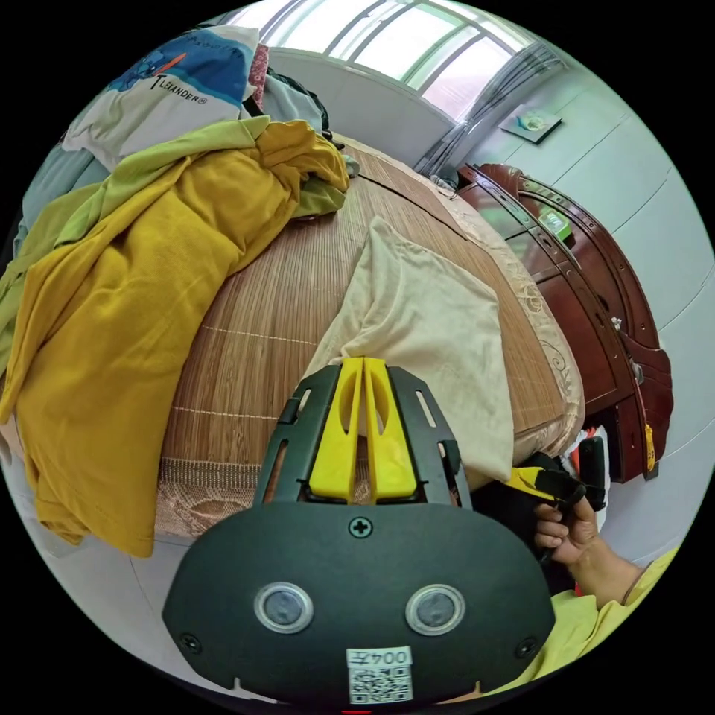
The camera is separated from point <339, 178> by 40.0 centimeters.
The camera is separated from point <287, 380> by 23.4 centimeters.
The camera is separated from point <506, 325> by 66.4 centimeters.
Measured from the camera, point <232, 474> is 16.2 centimeters away.
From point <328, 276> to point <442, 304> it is 23.5 centimeters.
